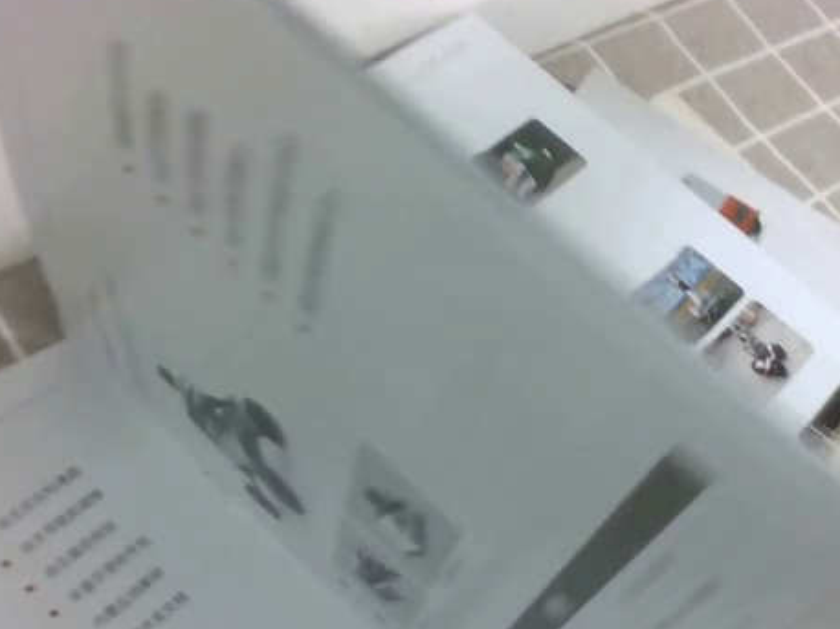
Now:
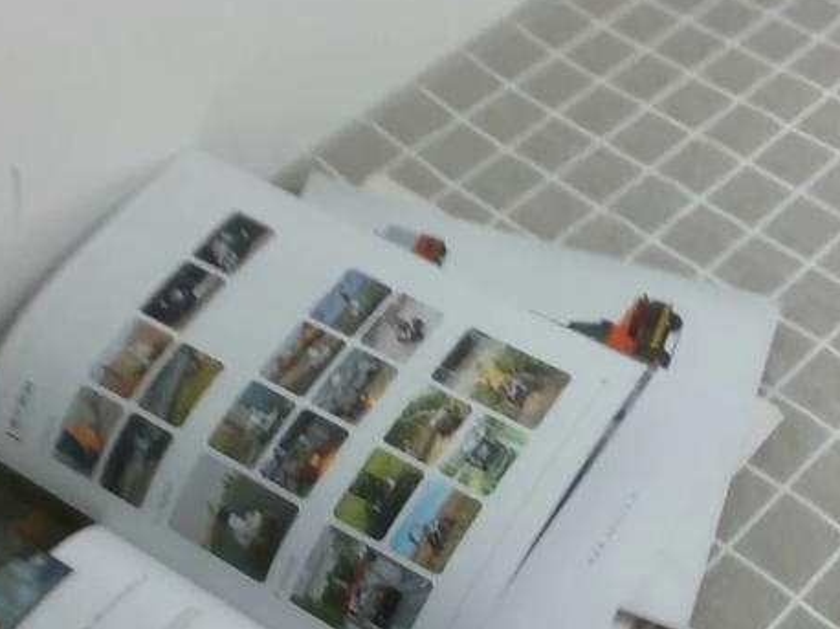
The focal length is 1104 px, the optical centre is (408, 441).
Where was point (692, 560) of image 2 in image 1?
out of view
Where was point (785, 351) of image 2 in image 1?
out of view
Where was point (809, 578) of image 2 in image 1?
out of view
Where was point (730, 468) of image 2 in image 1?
out of view
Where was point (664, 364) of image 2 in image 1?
out of view
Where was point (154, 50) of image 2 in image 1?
out of view
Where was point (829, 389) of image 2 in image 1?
out of view
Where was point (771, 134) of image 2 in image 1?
out of view
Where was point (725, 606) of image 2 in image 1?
out of view
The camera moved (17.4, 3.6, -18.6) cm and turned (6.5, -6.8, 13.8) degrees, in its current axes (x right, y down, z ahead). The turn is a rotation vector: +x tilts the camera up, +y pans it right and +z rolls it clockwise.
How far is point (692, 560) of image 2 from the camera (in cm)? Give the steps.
In image 1: out of view, so can't triangulate
Depth ≈ 54.1 cm
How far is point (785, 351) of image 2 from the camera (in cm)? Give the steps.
In image 1: out of view, so can't triangulate
Depth ≈ 62.8 cm
